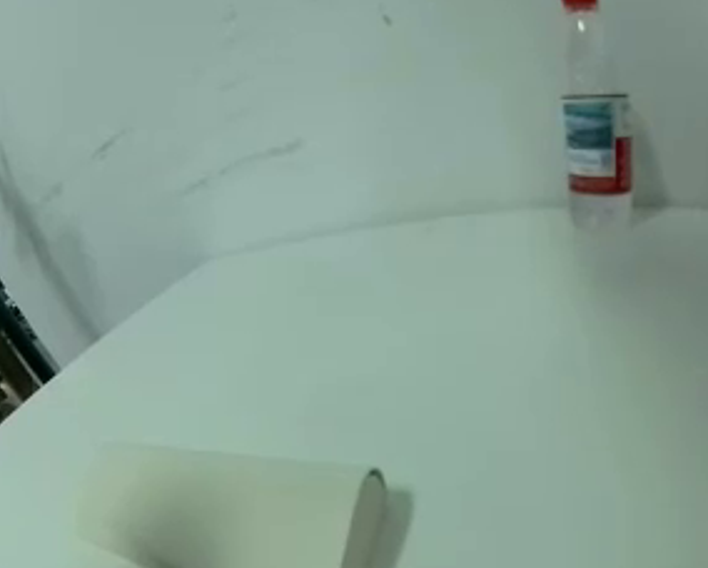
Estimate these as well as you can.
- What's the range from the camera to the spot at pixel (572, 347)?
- 23.7cm
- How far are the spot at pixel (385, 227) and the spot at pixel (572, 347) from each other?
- 37.1cm
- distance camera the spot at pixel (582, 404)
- 19.1cm
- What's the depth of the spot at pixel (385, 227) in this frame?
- 57.4cm
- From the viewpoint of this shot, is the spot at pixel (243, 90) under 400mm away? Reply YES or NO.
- NO
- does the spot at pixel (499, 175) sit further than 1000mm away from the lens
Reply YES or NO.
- NO
